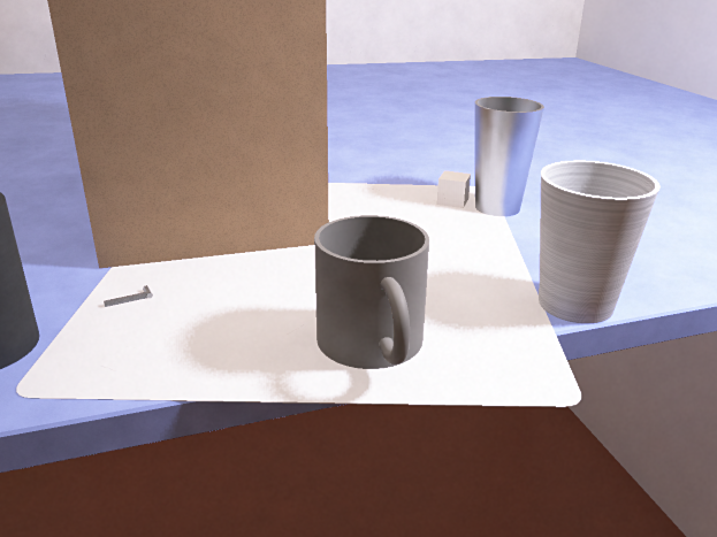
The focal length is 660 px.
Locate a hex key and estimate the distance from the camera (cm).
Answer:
[130,298], 51.8 cm

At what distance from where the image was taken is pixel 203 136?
0.543m

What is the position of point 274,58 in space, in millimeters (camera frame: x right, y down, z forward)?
(-67, -169, 531)

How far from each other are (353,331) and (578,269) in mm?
173

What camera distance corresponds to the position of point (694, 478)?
1.392 metres

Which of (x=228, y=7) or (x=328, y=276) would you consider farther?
(x=228, y=7)

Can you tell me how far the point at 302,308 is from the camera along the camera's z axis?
20.16 inches

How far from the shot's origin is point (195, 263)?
0.579 meters

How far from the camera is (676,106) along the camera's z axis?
1.156 meters

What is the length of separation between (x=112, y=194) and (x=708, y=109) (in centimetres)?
103.7

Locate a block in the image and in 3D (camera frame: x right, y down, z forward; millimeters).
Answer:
(454,189), at (102, -85, 696)

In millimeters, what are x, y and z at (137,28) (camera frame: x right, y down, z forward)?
(-163, -178, 495)

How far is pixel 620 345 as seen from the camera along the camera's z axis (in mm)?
511

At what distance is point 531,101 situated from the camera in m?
0.669

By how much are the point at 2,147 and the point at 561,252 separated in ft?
2.413

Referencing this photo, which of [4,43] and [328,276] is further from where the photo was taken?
[4,43]

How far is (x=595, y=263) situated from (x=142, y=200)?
14.34 inches

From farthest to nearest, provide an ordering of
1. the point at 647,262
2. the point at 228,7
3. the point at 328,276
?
the point at 647,262 → the point at 228,7 → the point at 328,276

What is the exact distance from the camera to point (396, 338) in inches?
15.40

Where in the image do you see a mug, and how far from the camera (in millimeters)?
(366, 289), 414 millimeters

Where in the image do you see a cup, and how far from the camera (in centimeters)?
(504, 152), 64.5 centimeters
